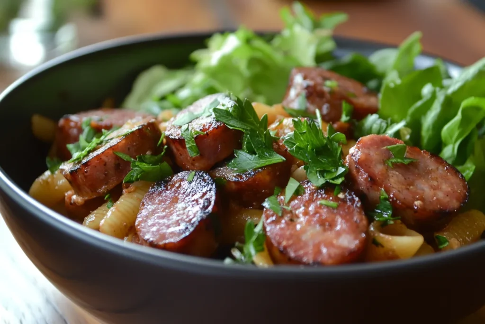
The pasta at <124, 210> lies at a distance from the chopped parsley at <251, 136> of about 4 centimetres.
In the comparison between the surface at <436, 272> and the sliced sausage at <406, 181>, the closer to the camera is the surface at <436, 272>.
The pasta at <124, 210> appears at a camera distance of 22 centimetres.
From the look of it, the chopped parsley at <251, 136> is 22 centimetres from the camera.
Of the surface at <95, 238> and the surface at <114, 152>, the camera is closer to the surface at <95, 238>.
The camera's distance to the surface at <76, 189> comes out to 23 centimetres.
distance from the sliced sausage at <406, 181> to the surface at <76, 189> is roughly 10 centimetres
